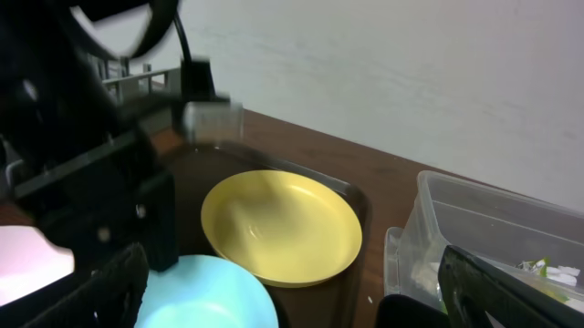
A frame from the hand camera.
**In screen terms, is the plate near (283, 228) up or down from the blue bowl near (205, 294)?
(a) down
(b) up**
(b) up

**Someone wants to drag the blue bowl near (205, 294) to the tray near (317, 305). Do they drag it right or left in the picture?
(a) left
(b) right**
(b) right

**The location of the tray near (317, 305): how do I move the plate near (283, 228) there, using the camera's left/right, up/down and forward/back?
(a) 3 cm right, 6 cm down, 8 cm back
(b) 3 cm left, 6 cm down, 8 cm back
(c) 3 cm right, 6 cm up, 8 cm back
(d) 3 cm left, 6 cm up, 8 cm back**
(a) 3 cm right, 6 cm down, 8 cm back

